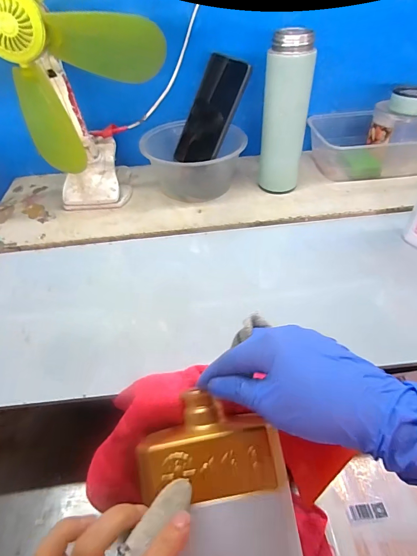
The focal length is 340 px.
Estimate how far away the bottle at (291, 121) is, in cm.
49.2
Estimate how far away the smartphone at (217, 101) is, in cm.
49.0
